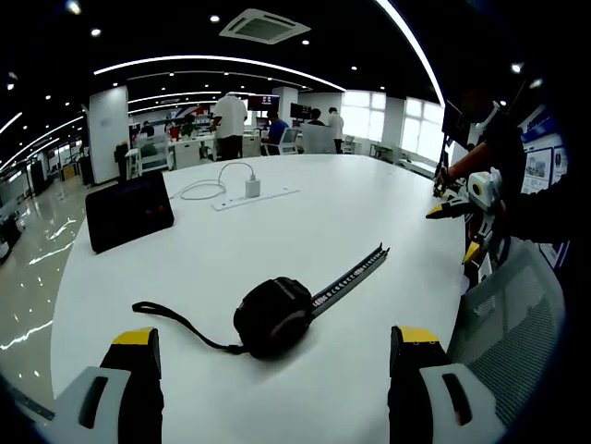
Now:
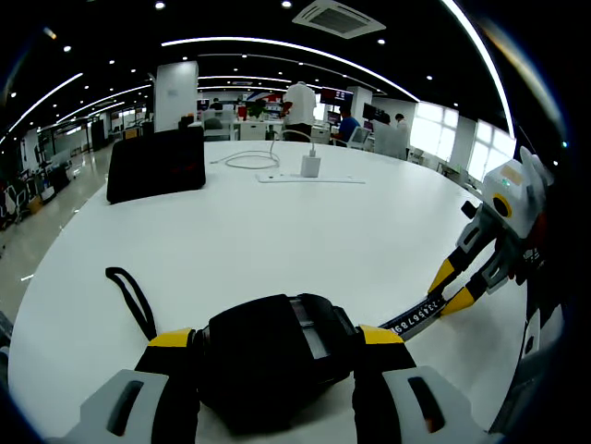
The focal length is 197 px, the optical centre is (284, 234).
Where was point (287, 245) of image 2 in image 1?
[254, 256]
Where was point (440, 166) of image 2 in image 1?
[373, 147]
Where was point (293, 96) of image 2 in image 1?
[222, 110]
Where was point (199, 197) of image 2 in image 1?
[174, 233]
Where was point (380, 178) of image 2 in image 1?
[313, 182]
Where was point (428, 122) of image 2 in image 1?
[356, 109]
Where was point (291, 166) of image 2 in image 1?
[236, 190]
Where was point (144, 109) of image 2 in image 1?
[78, 143]
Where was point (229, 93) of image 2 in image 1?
[158, 113]
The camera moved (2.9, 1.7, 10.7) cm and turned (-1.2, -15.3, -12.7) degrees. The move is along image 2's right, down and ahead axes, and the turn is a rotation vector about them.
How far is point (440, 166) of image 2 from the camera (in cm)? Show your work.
Same point in image 1: (373, 147)
Lens distortion: too large to triangulate
Estimated depth ≈ 370.8 cm
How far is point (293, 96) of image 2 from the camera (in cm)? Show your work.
Same point in image 1: (222, 110)
Lens distortion: too large to triangulate
Estimated depth ≈ 231.6 cm
